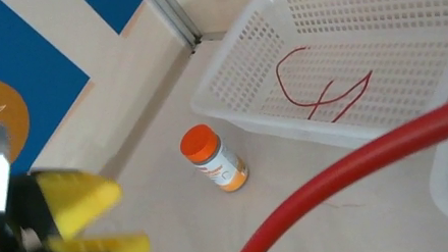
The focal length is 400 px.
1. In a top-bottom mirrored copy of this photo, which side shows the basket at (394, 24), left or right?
right
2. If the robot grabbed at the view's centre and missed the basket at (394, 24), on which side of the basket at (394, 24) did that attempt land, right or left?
left
